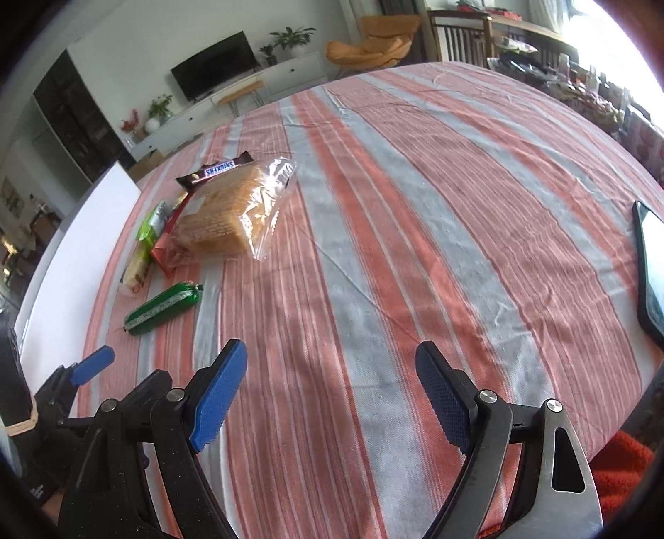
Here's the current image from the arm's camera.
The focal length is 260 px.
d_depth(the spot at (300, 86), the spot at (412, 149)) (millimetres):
1898
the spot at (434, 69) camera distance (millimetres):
406
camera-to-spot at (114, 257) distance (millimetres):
314
